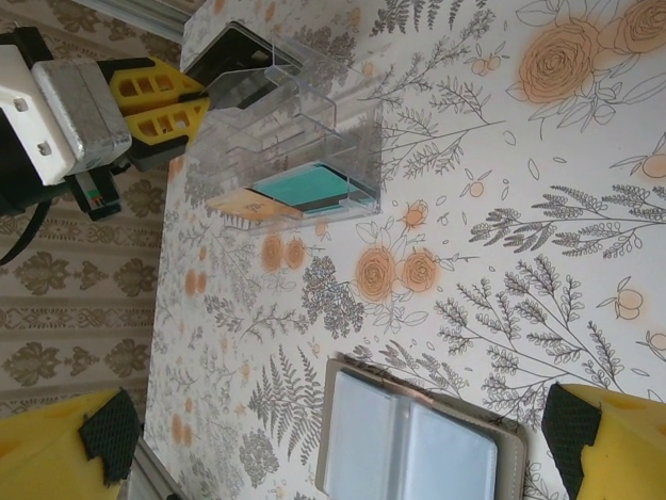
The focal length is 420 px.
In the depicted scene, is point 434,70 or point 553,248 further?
point 434,70

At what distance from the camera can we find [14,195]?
0.231m

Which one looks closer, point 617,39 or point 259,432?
point 617,39

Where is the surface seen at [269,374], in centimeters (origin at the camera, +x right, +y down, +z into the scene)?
(-6.3, 12.2, 40.8)

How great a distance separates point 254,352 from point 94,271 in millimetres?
415

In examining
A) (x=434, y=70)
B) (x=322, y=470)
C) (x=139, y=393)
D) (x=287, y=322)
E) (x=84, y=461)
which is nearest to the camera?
(x=84, y=461)

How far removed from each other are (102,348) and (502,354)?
2.250 ft

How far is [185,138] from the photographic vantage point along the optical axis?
0.868ft

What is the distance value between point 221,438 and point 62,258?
0.412 m

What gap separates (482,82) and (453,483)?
23.7 cm

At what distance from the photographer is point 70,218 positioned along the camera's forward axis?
2.193 feet

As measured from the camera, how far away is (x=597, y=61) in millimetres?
202

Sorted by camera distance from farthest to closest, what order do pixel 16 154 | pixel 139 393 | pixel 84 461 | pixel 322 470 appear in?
1. pixel 139 393
2. pixel 322 470
3. pixel 16 154
4. pixel 84 461

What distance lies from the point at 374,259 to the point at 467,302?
0.083m

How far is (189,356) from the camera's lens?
1.857 ft

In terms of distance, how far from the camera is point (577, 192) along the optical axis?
0.205 m

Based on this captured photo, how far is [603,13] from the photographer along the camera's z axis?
0.202 metres

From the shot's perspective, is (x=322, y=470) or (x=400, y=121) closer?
(x=400, y=121)

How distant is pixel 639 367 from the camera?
179mm

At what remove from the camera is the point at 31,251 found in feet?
2.091

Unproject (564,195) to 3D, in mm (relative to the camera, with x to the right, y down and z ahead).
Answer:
(118, -28, 209)

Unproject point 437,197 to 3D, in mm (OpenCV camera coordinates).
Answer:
(68, -34, 271)

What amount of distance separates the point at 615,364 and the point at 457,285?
90mm
